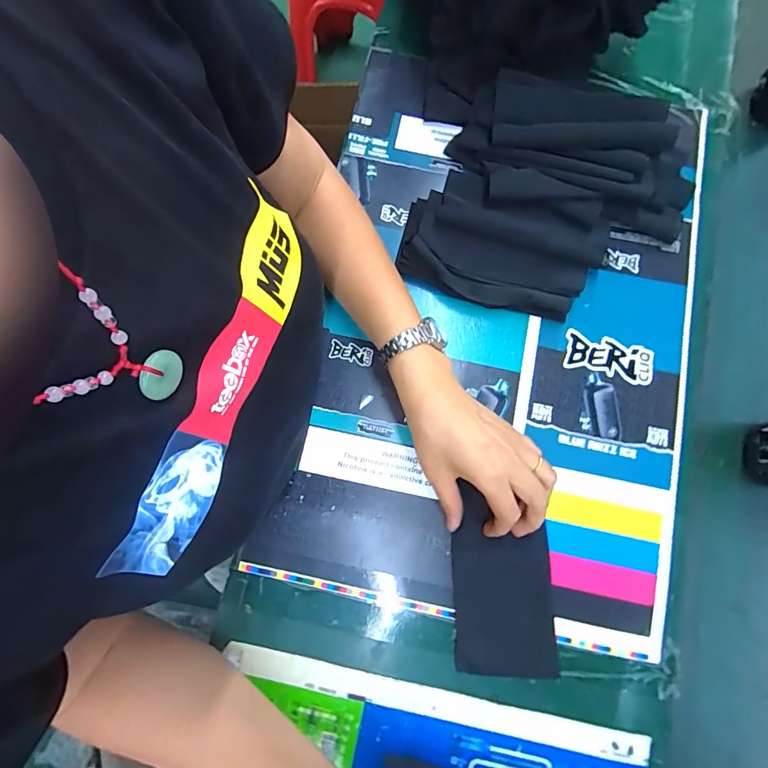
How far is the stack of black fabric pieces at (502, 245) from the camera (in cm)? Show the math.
Opposite edges: (409, 211), (585, 283)
Real span ≈ 18.9 cm
Apparent span = √((585 - 409)² + (283 - 211)²) = 190 px
Focal length ≈ 420 px
Depth = focal length · real span / apparent span = 420 · 18.9 / 190 = 41.8 cm
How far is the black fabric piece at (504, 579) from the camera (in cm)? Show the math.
Opposite edges: (468, 483), (475, 674)
Real span ≈ 16.7 cm
Apparent span = √((475 - 468)² + (674 - 483)²) = 191 px
Depth = focal length · real span / apparent span = 420 · 16.7 / 191 = 36.7 cm
